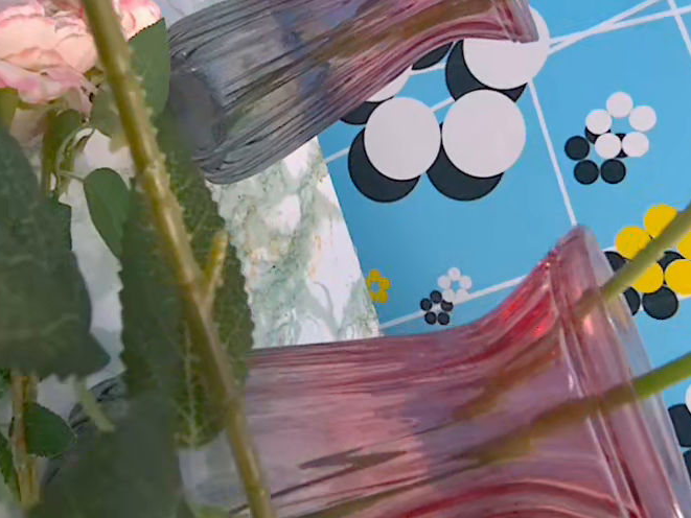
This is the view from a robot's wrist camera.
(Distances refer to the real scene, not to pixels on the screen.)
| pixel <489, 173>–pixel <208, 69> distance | 366 mm |
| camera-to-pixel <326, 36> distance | 386 mm |
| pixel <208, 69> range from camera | 403 mm |
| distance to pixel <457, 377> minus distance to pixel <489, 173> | -465 mm |
